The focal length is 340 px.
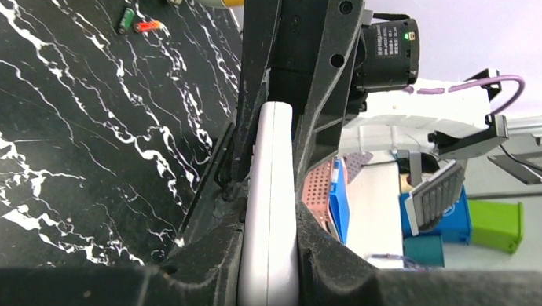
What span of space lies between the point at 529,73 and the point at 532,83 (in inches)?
1.19

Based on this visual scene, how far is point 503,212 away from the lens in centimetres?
251.7

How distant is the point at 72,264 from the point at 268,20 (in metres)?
0.288

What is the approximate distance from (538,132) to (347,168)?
2.540 m

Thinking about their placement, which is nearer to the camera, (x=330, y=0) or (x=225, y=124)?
(x=330, y=0)

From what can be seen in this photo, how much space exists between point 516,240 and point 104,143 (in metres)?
2.904

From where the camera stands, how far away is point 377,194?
2.997 m

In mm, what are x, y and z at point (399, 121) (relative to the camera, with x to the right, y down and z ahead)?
(161, -40, 423)

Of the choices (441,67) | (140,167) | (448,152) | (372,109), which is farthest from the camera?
(441,67)

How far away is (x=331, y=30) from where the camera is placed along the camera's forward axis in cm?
19.9

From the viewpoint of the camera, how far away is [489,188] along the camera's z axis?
291.0 centimetres

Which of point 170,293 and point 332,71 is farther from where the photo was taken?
point 332,71

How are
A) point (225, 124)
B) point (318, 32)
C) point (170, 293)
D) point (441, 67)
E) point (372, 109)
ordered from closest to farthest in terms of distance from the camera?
point (170, 293), point (318, 32), point (372, 109), point (225, 124), point (441, 67)

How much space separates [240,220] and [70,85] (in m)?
0.309

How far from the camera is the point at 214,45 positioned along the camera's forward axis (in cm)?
61.4

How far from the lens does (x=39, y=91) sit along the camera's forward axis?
1.026 ft

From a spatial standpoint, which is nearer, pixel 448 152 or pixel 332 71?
pixel 332 71

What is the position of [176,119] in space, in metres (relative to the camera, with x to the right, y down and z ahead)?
(-0.135, -0.048, 0.490)

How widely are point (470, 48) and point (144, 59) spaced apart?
64.1 centimetres

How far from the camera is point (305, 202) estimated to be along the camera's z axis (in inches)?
37.26

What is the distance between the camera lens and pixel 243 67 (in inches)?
7.96

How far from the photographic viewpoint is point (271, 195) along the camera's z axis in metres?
0.115

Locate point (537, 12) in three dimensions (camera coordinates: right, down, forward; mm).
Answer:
(497, -263, 625)
